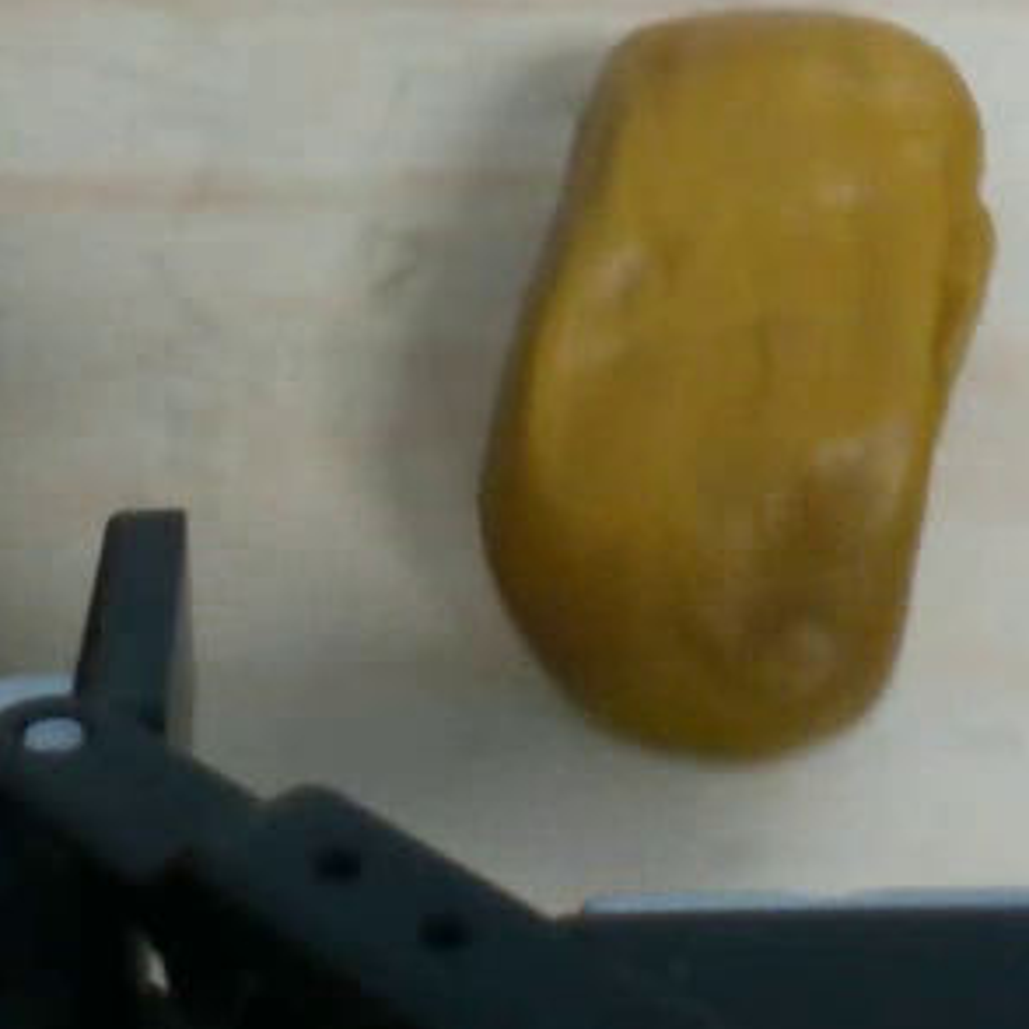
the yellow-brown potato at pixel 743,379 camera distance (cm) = 22
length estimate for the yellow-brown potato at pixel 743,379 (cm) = 8
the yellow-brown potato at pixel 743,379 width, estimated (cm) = 5
